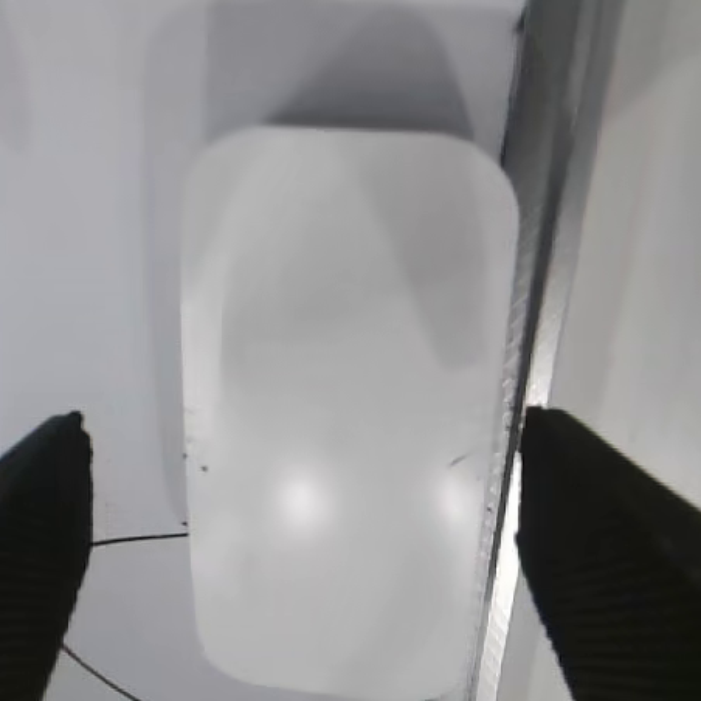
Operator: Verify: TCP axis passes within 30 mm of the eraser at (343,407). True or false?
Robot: True.
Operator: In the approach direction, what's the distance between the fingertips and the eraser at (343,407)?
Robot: About 1.5 in.
